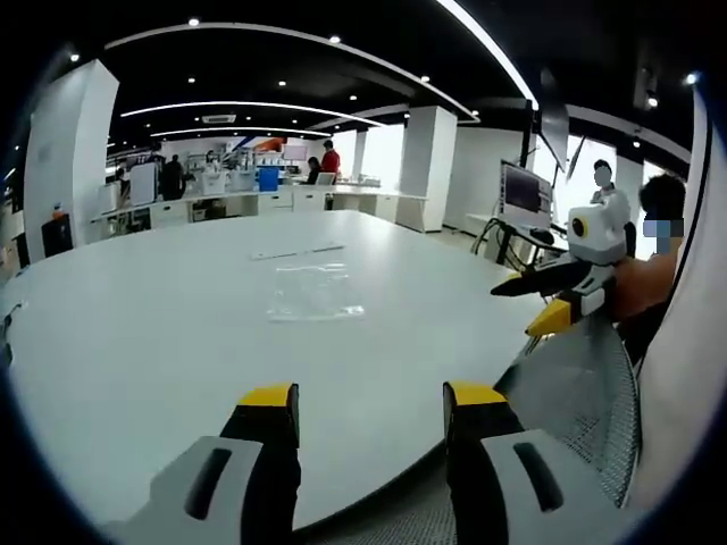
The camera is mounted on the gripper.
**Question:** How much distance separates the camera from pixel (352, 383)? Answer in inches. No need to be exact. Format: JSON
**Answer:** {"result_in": 11}

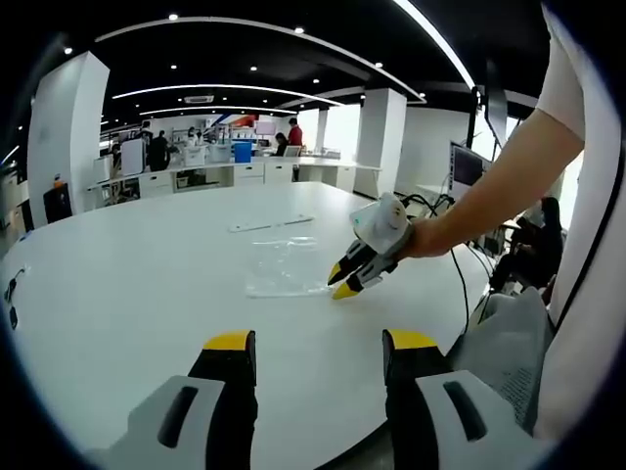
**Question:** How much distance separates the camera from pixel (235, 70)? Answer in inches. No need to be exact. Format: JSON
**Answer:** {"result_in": 137}

